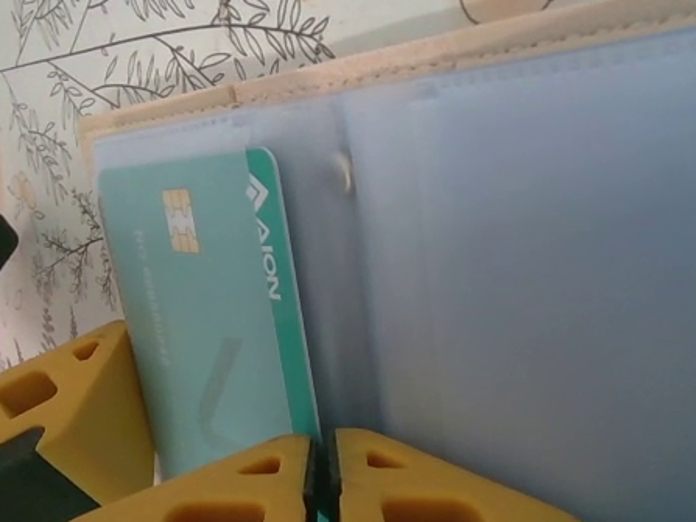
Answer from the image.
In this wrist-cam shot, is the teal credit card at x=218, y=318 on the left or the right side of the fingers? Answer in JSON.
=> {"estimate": "left"}
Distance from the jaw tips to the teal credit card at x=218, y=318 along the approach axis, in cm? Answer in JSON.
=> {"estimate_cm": 2.0}
